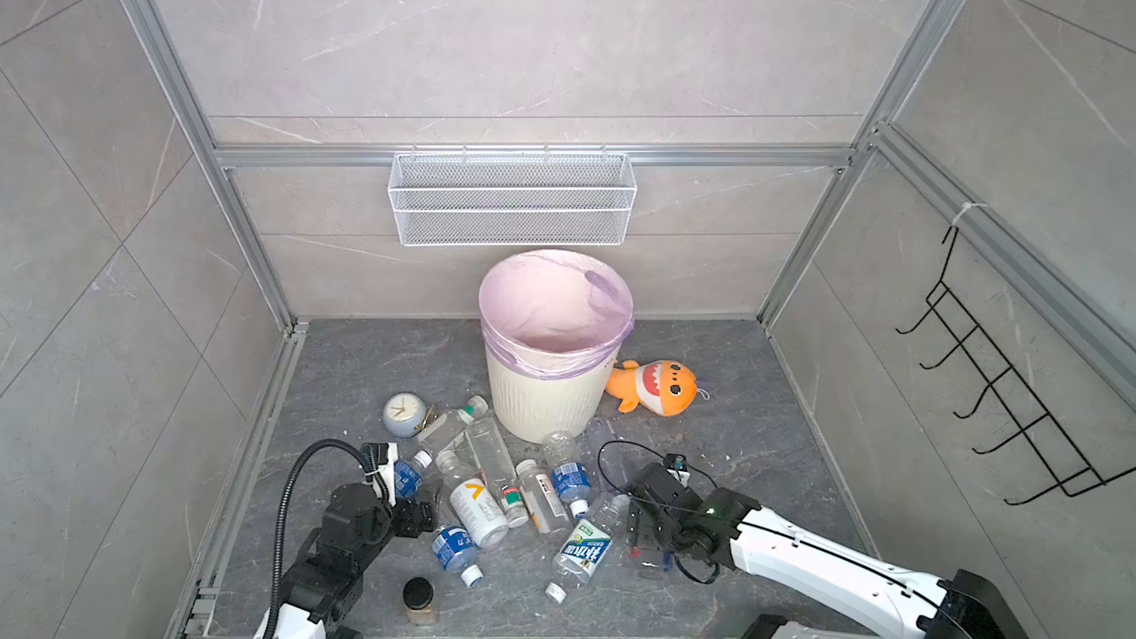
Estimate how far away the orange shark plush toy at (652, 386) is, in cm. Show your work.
Edge pixels: (650, 412), (653, 360)
Actual span ≈ 10.7 cm
Span in pixels = √((653 - 650)² + (412 - 360)²) = 52 px
Focal length ≈ 500 px
Depth = focal length × actual span / span in pixels = 500 × 10.7 / 52 = 102.9 cm
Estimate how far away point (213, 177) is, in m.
0.94
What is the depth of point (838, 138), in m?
0.93
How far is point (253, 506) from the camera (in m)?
0.94
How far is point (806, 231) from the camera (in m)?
1.06
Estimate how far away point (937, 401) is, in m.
0.80
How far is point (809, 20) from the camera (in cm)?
78.1
